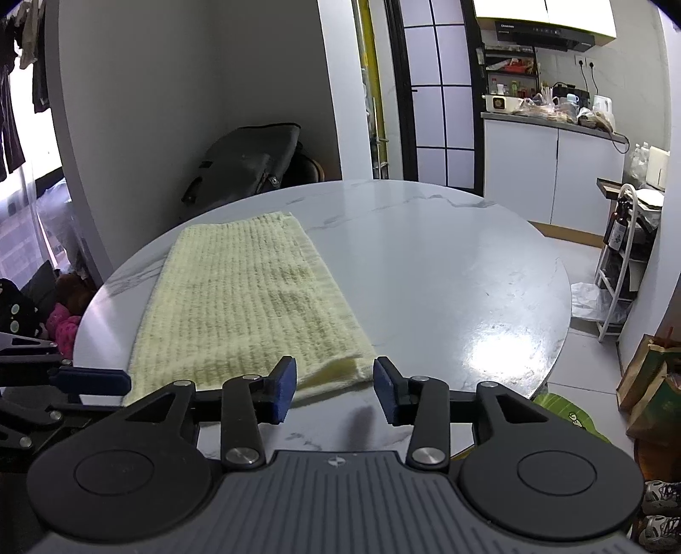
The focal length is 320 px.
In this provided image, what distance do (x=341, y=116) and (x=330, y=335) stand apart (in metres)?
0.91

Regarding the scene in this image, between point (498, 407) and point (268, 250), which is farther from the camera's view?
point (268, 250)

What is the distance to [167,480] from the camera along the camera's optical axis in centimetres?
4.2

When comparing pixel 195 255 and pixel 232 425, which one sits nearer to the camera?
pixel 232 425

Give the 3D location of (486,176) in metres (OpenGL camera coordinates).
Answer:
(0.969, 0.730, -1.807)

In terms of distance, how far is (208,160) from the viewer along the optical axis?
3.033 ft

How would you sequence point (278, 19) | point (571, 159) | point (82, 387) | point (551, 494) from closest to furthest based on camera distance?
point (551, 494) < point (82, 387) < point (278, 19) < point (571, 159)

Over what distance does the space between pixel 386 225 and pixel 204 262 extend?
222 millimetres

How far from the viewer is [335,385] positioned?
18.2cm

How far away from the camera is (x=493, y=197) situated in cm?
185.6

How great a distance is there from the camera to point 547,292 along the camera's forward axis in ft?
0.75

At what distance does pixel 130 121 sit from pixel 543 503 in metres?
1.12

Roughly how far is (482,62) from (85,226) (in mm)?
2556

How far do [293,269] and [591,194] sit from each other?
2.09m

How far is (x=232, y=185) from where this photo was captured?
0.86 meters

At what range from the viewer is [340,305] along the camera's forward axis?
0.813ft

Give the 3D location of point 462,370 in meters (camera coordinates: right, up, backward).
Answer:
(0.076, -0.050, -0.178)

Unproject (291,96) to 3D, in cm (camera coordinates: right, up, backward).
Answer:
(-15.1, 62.6, -89.0)

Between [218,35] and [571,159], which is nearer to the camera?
[218,35]

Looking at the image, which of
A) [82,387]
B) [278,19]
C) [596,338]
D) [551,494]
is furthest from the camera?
[596,338]

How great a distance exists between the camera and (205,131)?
992 millimetres

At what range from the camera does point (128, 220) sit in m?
0.83

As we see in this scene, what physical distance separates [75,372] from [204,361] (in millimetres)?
96
